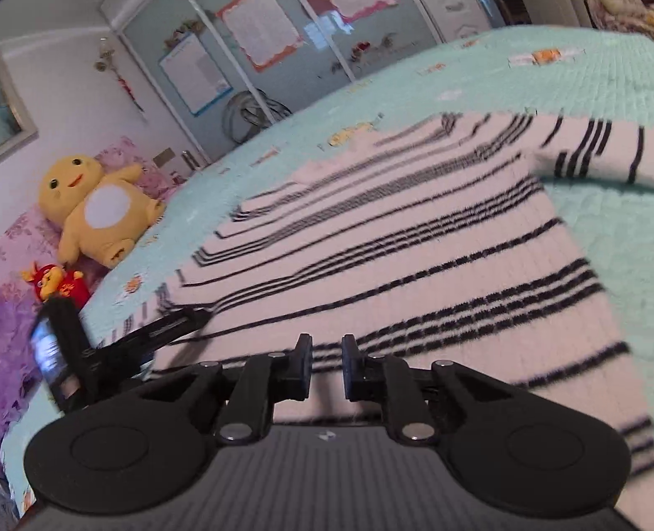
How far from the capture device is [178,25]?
62.94 inches

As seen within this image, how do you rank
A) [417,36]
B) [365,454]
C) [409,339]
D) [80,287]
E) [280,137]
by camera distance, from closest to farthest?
[365,454]
[409,339]
[280,137]
[80,287]
[417,36]

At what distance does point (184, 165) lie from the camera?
2.009 meters

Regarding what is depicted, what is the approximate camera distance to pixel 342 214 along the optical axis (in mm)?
264

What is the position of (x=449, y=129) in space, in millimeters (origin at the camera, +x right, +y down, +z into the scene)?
(126, -140, 280)

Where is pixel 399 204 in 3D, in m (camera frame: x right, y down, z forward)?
(0.055, -0.046, 0.227)

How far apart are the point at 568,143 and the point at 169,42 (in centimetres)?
261.9

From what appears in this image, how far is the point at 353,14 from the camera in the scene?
155.7 centimetres

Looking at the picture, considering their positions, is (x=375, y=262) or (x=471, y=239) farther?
(x=375, y=262)

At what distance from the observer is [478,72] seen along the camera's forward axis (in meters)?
0.410

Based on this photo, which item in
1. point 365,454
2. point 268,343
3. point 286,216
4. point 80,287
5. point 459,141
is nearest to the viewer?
point 365,454

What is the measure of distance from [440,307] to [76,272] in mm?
1292

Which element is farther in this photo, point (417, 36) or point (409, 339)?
point (417, 36)

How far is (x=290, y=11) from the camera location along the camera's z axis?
1.570 meters

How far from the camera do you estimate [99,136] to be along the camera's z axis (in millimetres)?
1472

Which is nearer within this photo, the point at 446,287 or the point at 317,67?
the point at 446,287

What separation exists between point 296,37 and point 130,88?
1.346m

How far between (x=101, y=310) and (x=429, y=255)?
0.726 metres

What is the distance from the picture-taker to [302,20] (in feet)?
5.283

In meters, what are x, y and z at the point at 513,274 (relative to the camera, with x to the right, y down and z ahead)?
(0.090, 0.004, 0.130)

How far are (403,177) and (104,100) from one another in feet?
7.686

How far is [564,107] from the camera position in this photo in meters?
0.214

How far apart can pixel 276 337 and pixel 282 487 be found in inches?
6.05
